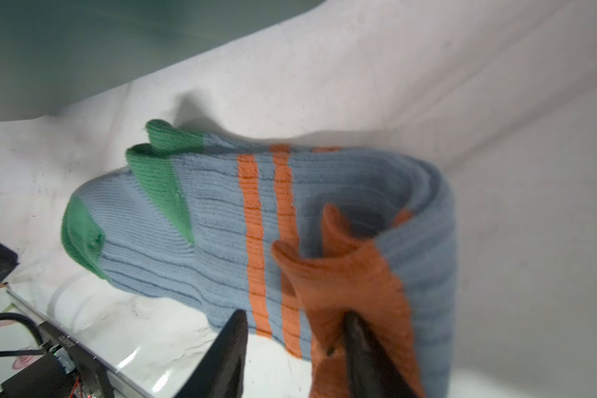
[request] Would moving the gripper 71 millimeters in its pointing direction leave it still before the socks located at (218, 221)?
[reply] No
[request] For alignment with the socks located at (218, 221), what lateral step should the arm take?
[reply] Left: 1.3 inches
